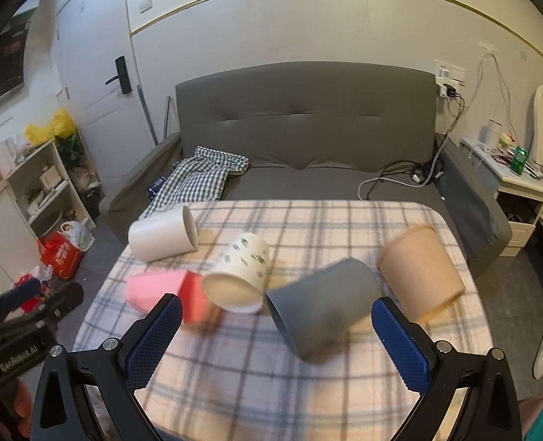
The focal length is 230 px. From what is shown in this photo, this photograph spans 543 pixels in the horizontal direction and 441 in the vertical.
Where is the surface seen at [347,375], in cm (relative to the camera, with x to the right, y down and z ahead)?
(7.5, 15.4, 18.0)

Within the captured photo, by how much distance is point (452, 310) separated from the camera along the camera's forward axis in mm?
202

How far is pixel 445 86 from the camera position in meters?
0.605

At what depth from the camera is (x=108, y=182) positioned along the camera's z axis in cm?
156.6

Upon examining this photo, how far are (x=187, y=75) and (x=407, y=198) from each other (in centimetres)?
111.3

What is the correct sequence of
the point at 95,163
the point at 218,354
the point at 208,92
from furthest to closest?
1. the point at 95,163
2. the point at 208,92
3. the point at 218,354

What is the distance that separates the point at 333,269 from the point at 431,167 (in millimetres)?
834

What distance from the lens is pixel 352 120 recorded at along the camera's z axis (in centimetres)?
78.4

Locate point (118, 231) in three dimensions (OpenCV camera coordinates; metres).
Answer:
(-0.609, 0.036, 0.760)

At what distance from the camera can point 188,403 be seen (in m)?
0.168

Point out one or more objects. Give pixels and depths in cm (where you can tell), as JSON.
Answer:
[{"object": "grey sofa", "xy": [308, 131], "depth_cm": 85.7}, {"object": "grey cup", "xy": [324, 311], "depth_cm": 18.0}, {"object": "white cup", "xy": [160, 236], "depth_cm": 30.5}, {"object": "pink faceted cup", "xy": [160, 293]}, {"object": "tan paper cup", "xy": [420, 273], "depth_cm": 18.5}, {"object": "plaid-covered table", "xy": [315, 381], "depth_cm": 18.0}]

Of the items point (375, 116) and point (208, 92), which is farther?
point (208, 92)

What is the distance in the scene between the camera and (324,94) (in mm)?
762

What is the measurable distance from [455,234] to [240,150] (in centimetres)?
90.7

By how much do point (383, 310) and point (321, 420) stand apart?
0.157m

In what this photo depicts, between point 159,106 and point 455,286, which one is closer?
point 455,286

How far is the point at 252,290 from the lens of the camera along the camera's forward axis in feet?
0.764

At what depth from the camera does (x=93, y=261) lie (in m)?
1.119
